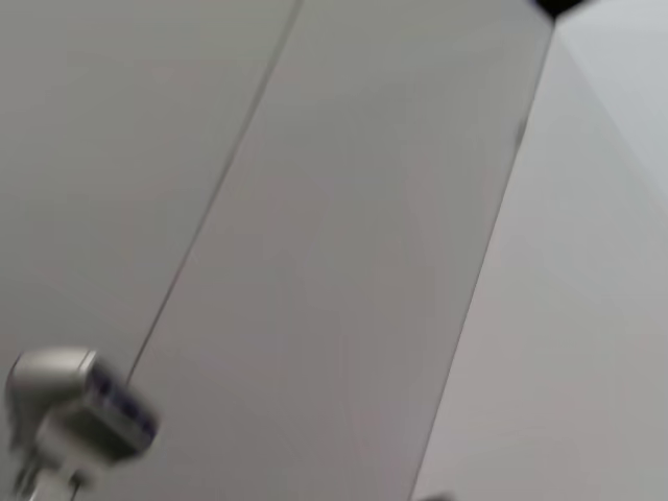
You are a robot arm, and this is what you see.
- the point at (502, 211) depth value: 0.91 m
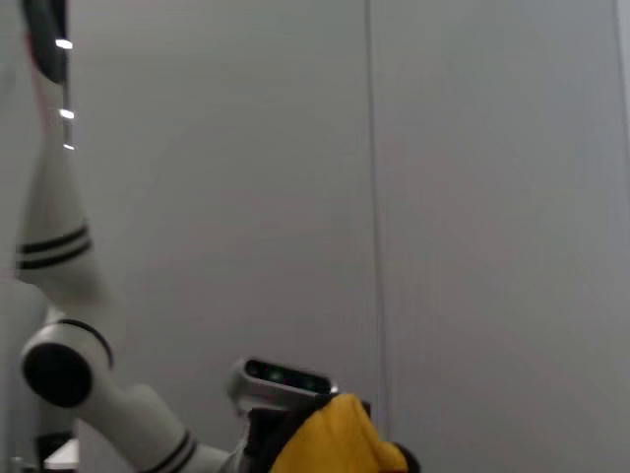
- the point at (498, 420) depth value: 0.78 m
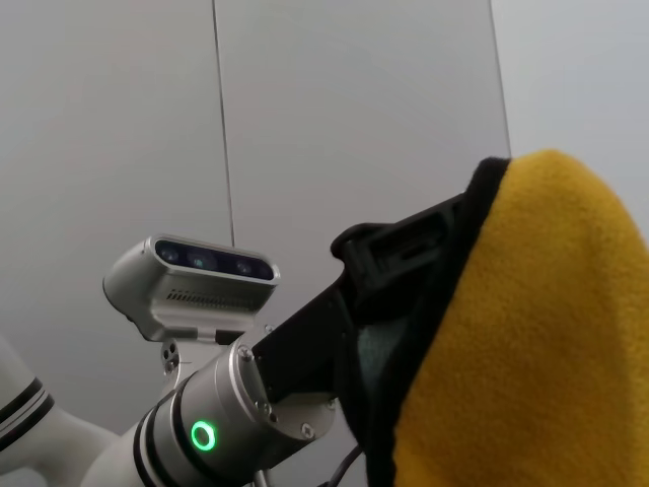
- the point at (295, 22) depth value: 0.71 m
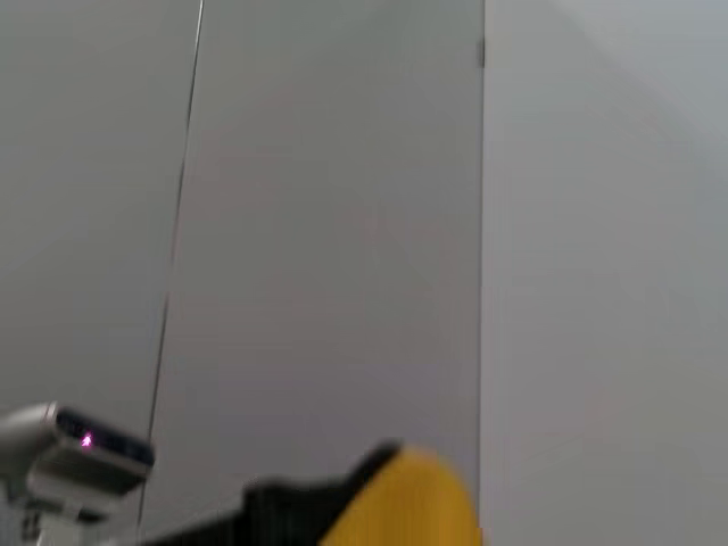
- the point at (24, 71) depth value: 0.64 m
